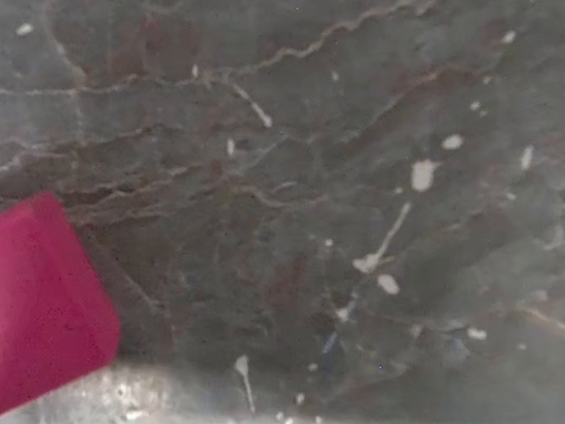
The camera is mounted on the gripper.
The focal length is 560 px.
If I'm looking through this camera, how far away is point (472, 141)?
10.7 cm.
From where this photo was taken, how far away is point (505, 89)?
10.5 cm.
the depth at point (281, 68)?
9.7 cm.
